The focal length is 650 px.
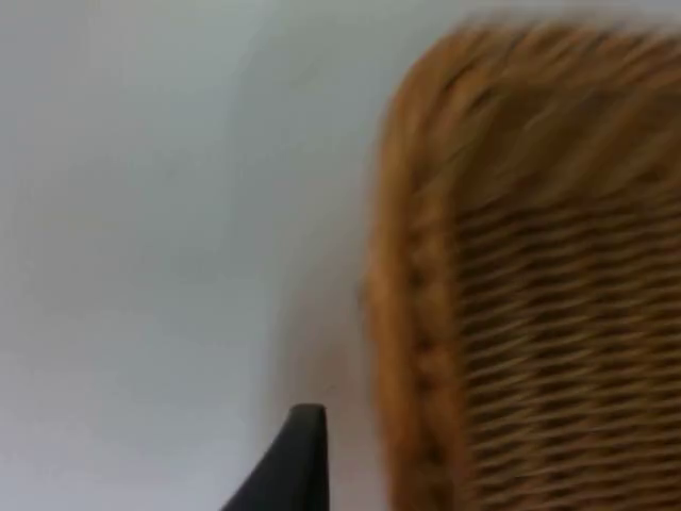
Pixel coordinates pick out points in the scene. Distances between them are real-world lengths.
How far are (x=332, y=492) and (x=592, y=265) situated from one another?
11.4 centimetres

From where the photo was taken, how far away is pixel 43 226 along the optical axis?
0.17 m

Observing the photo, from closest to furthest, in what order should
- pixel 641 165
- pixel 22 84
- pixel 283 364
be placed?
pixel 22 84, pixel 283 364, pixel 641 165

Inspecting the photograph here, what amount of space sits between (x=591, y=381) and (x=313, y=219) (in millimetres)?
109

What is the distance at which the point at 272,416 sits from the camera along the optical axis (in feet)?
0.63

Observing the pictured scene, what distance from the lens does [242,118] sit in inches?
7.37

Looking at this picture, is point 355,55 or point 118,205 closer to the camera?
point 118,205

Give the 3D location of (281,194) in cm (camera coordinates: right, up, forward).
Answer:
(-1.9, 2.2, 19.2)

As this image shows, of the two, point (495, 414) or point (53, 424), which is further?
point (495, 414)

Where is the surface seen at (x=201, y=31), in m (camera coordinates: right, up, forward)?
(-0.040, 0.065, 0.182)

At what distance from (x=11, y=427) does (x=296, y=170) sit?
10.2 cm

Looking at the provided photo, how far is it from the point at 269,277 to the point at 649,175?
13.7 centimetres

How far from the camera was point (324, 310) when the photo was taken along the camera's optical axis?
0.20 meters

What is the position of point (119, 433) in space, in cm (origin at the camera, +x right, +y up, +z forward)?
(-6.0, -4.4, 17.5)

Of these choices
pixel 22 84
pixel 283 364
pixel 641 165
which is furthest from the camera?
pixel 641 165

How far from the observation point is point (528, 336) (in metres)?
0.21

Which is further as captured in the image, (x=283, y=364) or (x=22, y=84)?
(x=283, y=364)

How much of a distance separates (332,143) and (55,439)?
0.11 meters

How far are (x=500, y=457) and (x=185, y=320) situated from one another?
0.350ft

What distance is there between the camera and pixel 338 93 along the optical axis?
0.20 m

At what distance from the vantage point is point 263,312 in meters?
0.19

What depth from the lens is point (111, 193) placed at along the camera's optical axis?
174mm

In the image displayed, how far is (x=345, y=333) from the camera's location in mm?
200
